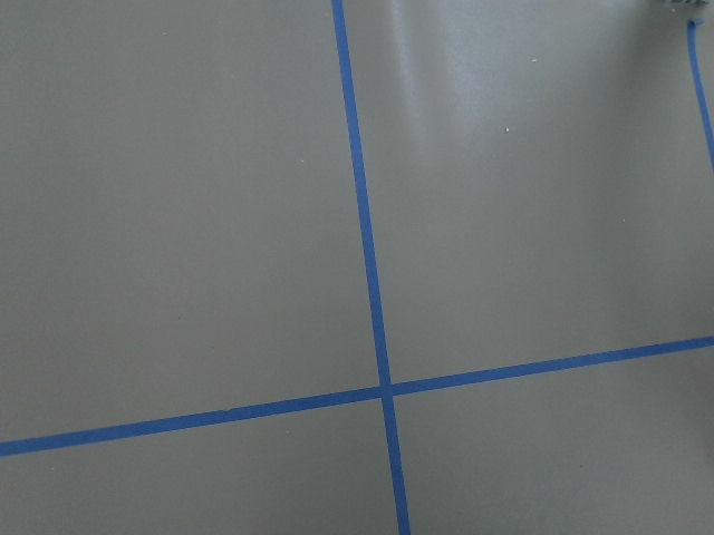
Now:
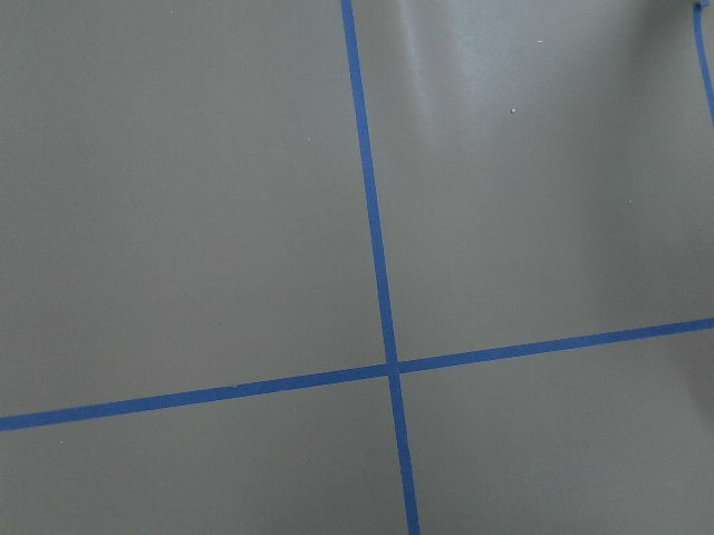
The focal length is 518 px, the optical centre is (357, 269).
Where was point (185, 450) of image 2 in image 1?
[177, 476]
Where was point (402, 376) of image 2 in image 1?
[395, 398]
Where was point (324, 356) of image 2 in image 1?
[317, 378]
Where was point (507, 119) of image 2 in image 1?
[500, 139]
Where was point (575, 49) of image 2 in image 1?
[569, 68]
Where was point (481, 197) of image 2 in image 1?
[475, 217]
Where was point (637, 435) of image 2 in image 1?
[634, 456]
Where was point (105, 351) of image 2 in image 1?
[96, 376]
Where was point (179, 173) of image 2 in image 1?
[171, 195]
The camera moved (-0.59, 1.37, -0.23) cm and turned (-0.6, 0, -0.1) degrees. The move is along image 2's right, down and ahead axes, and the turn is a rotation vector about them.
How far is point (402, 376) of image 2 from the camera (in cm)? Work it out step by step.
In image 1: (395, 398)
Lens distortion: small
Without the rotation = (395, 398) rotated by (0.6, 0, 0.1) degrees = (395, 392)
Parallax in y = 392 - 376 = 16 px
Pixels from centre = 392 - 269 = 123 px
Depth = (focal length · move down - pixels from centre · move ahead) / parallax = (518 · 1.37 - 123 · (-0.23)) / 16 = (709.66 - (-28.29)) / 16 = 737.95 / 16 = 46.1 cm
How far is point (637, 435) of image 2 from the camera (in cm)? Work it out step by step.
In image 1: (634, 456)
Lens distortion: small
Without the rotation = (634, 456) rotated by (0.6, 0, 0.1) degrees = (633, 450)
Parallax in y = 450 - 435 = 15 px
Pixels from centre = 450 - 269 = 181 px
Depth = (focal length · move down - pixels from centre · move ahead) / parallax = (518 · 1.37 - 181 · (-0.23)) / 15 = (709.66 - (-41.63)) / 15 = 751.29 / 15 = 50.1 cm
